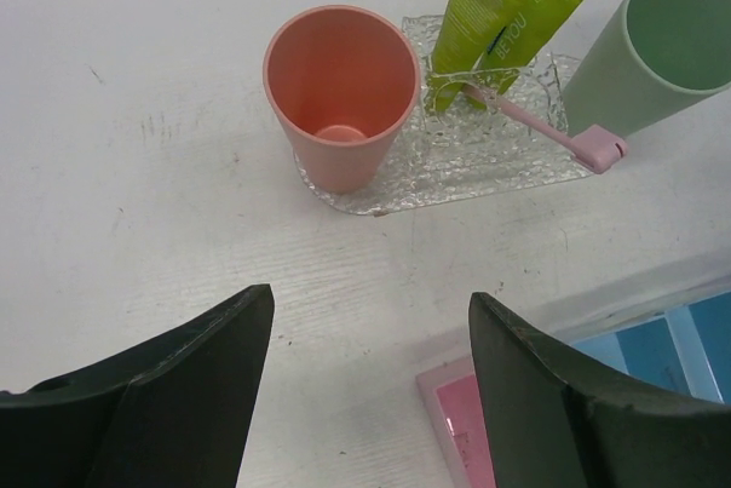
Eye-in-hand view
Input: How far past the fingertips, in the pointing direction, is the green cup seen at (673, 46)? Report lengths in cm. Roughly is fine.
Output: 25cm
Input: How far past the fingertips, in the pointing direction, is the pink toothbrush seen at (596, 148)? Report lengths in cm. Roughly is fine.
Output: 13cm
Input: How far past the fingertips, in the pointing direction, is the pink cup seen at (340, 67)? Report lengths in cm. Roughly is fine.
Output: 21cm
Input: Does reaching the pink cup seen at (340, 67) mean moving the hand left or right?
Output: left
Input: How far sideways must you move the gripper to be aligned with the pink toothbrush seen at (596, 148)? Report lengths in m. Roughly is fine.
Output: right: 0.12m
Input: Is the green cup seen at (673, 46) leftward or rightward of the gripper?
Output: right
